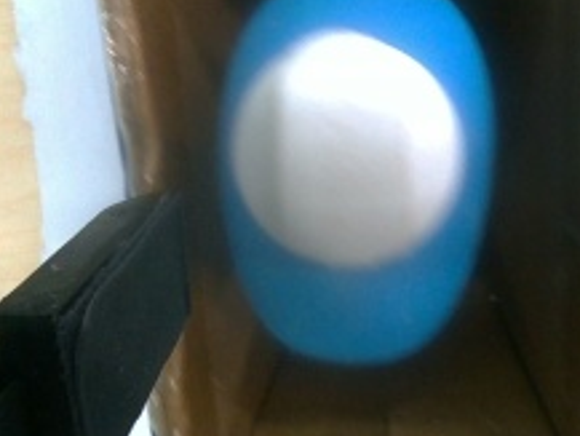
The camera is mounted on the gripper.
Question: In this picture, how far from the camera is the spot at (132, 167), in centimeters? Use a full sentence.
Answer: From the lens, the spot at (132, 167) is about 12.2 centimeters away.

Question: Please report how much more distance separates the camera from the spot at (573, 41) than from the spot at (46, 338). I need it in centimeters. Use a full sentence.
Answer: Behind the spot at (46, 338), at a greater camera distance, sits the spot at (573, 41), by 5.2 centimeters.

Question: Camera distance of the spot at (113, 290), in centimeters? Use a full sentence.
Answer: The spot at (113, 290) appears at a camera distance of 7.5 centimeters.

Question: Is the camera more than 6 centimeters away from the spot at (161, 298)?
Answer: Yes.

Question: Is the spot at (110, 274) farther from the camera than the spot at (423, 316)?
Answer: No.

